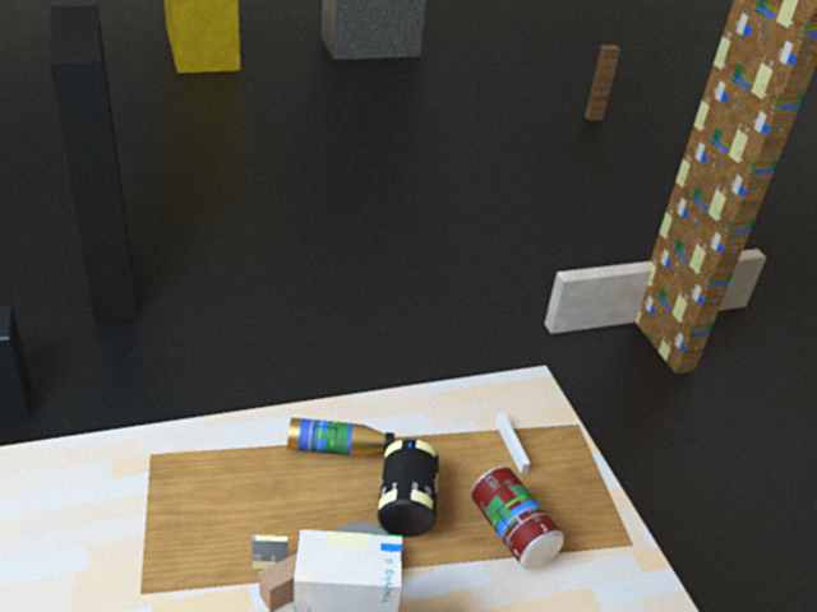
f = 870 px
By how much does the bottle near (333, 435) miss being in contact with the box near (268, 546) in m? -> approx. 0.174 m
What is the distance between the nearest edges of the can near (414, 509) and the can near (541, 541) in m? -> approx. 0.045 m
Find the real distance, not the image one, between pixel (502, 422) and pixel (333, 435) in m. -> approx. 0.252 m
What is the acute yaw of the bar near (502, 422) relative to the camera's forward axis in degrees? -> approx. 20 degrees
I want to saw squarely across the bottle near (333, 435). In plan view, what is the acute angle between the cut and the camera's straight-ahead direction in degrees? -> approx. 3 degrees
